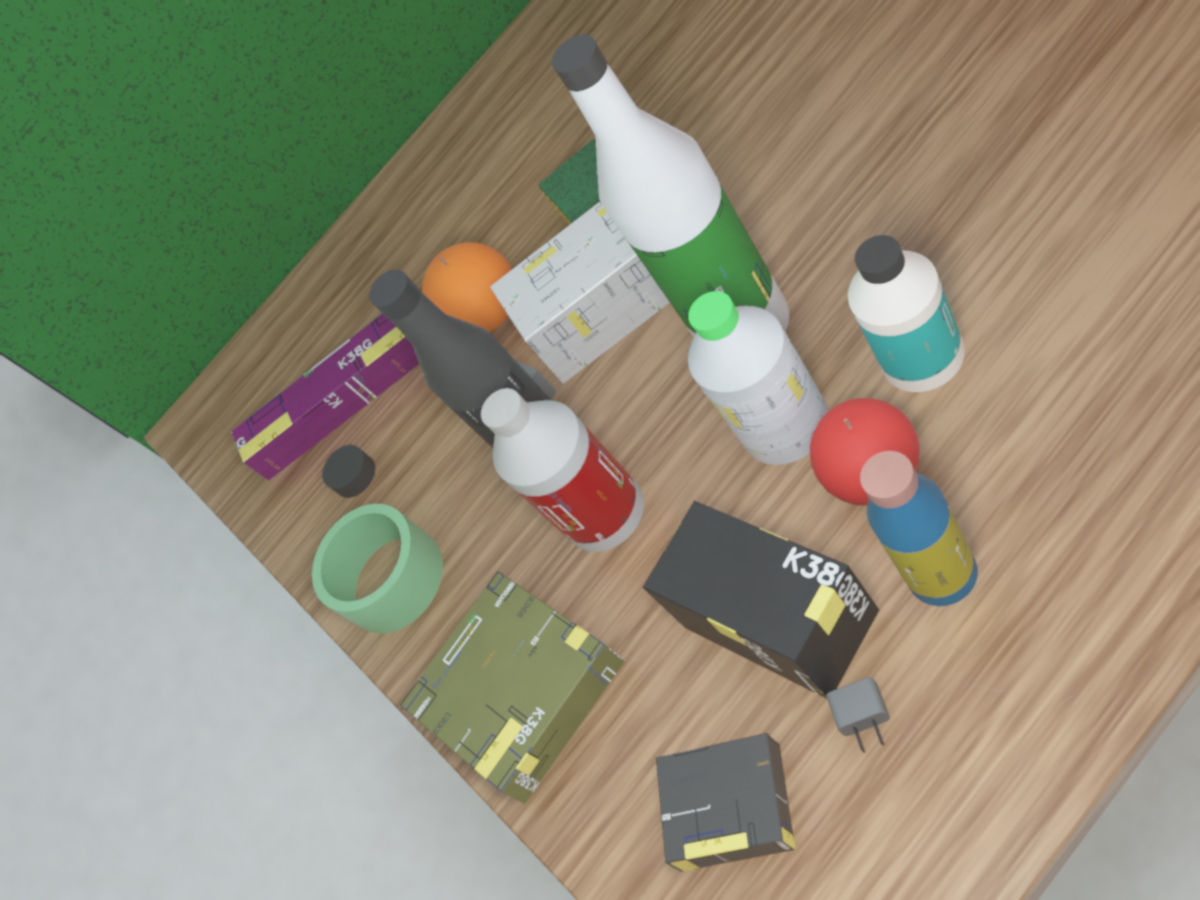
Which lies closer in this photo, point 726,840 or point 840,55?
point 726,840

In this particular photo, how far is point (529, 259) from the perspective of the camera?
40.72 inches

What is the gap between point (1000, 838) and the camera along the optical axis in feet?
2.388

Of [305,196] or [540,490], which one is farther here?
[305,196]

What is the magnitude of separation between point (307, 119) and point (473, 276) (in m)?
0.323

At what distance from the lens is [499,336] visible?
1.105 m

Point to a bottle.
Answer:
(905, 315)

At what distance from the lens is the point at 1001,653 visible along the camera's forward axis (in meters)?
0.779

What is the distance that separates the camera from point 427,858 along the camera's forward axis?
1.607 m

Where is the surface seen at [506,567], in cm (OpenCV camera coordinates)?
(-7.3, 9.2, 98.0)

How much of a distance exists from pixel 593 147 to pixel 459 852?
36.63 inches

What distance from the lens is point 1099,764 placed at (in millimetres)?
723

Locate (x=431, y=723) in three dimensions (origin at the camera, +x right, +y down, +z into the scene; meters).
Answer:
(-0.121, 0.196, 0.898)

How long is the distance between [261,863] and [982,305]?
4.225 feet

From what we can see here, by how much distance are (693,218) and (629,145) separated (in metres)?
0.071

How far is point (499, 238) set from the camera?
116.7cm

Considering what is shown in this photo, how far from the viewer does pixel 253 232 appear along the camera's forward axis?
1.264 metres

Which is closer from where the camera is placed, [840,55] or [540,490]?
[540,490]
